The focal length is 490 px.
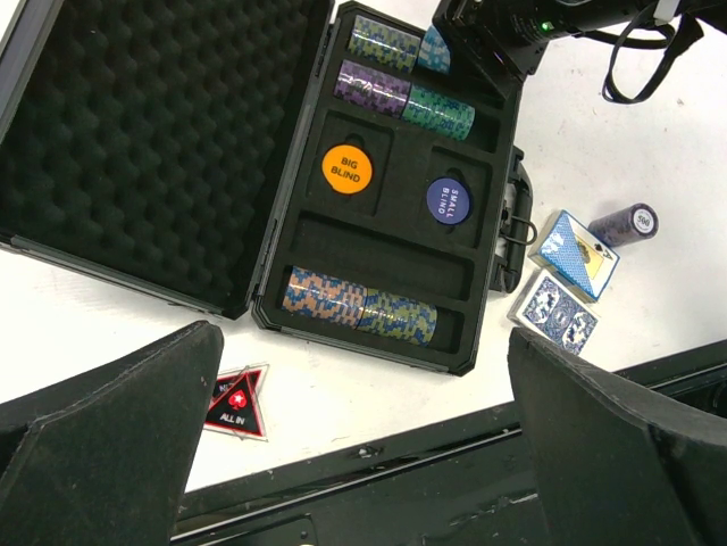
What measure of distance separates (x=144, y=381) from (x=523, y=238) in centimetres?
48.0

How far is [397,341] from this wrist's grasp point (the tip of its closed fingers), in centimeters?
29.7

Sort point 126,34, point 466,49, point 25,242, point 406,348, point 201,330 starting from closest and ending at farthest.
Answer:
point 201,330, point 25,242, point 126,34, point 466,49, point 406,348

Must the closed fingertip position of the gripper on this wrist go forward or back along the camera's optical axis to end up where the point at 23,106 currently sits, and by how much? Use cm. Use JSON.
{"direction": "forward", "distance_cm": 12.2}

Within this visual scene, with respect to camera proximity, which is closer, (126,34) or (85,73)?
(85,73)

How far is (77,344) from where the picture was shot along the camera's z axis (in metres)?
0.42

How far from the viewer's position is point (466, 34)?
38.5cm

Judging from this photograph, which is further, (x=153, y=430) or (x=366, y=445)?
(x=366, y=445)

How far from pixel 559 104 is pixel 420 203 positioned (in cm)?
26.6

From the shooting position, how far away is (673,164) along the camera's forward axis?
2.057 ft

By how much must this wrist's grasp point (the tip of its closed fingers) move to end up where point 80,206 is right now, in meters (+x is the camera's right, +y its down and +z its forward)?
(-0.175, -0.060, 0.159)

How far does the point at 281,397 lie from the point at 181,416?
0.35 m

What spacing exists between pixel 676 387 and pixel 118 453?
2.123ft

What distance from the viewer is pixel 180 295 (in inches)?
14.01

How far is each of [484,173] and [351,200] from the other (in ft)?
0.47

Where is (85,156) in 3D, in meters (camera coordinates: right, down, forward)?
(-0.171, -0.072, 0.308)

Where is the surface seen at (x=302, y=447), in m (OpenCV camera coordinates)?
(-0.056, 0.162, 0.457)

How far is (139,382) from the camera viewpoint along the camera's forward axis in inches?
4.00

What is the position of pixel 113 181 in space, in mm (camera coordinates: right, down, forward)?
(-164, -60, 326)

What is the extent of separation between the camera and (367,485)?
0.47m

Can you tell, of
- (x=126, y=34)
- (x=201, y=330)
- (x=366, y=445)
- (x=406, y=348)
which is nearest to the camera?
(x=201, y=330)

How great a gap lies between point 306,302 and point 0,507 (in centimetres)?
34.9

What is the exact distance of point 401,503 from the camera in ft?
1.54

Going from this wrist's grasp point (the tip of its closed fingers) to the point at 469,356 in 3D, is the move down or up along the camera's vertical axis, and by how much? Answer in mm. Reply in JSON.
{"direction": "down", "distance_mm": 60}

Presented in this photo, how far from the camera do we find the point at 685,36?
0.31 m

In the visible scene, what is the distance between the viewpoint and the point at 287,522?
0.44 metres
